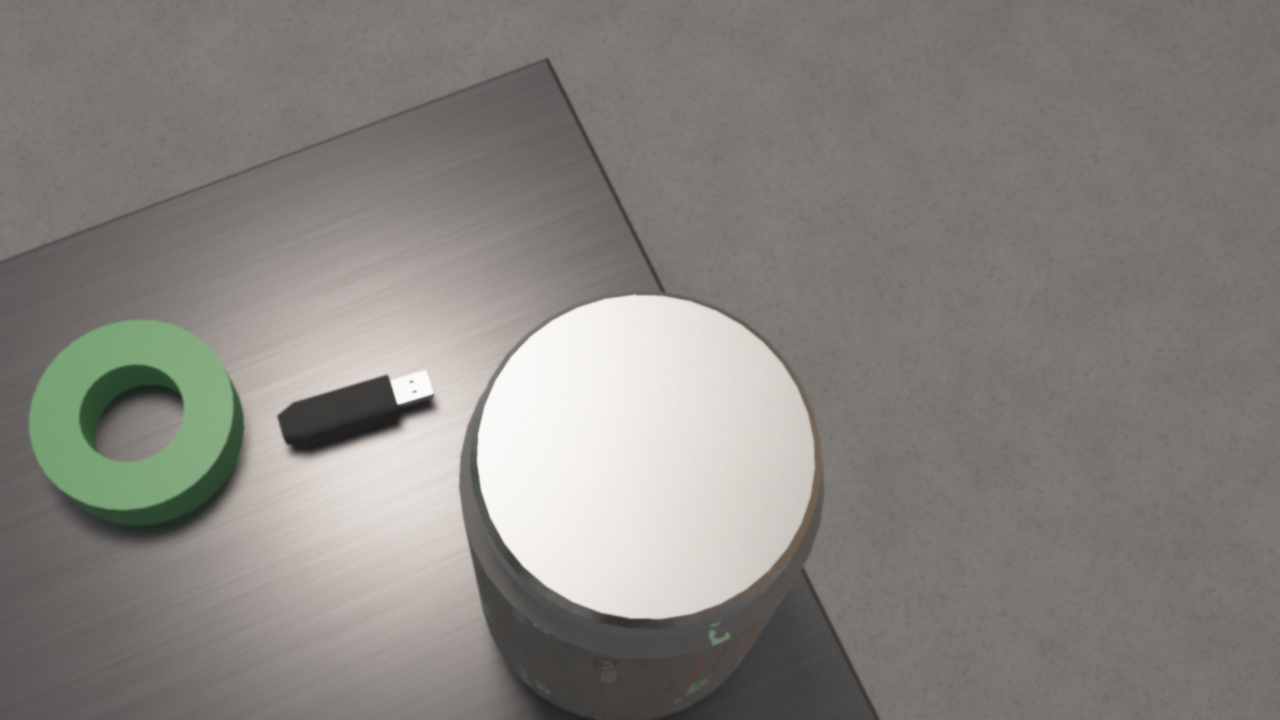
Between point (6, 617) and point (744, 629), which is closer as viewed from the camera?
point (744, 629)

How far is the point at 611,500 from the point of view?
361mm

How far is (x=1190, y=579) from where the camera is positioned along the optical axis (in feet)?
4.274

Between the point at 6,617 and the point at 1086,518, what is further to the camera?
the point at 1086,518

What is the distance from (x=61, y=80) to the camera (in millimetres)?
1410

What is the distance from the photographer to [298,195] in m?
0.537

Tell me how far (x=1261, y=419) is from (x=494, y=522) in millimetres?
1148

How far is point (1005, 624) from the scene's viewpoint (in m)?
1.282

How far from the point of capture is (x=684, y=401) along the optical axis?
1.216 ft

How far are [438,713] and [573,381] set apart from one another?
156 millimetres

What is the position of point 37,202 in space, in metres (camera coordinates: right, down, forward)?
(-0.523, -0.137, 1.367)

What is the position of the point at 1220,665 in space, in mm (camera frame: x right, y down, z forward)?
(472, 248, 1279)

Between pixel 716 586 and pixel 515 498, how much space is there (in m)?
0.050

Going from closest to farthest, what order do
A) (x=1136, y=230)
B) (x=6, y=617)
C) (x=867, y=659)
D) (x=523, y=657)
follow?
(x=523, y=657) < (x=6, y=617) < (x=867, y=659) < (x=1136, y=230)

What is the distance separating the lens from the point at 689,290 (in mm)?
1370

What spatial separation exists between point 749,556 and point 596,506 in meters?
0.037

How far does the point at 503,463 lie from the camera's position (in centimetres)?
36.3

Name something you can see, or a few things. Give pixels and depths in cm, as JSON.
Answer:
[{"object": "plug", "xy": [351, 408], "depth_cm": 49.8}]
